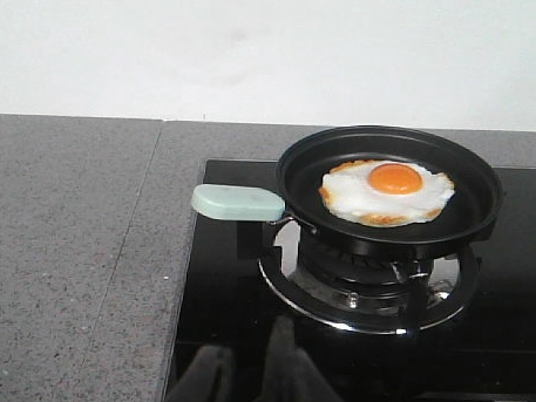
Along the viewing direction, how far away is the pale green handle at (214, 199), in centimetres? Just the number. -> 34.5
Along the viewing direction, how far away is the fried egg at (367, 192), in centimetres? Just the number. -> 43.3
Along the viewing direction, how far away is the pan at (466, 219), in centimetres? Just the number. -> 41.5
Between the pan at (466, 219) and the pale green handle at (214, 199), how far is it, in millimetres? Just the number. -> 190
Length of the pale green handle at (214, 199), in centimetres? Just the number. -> 6.2
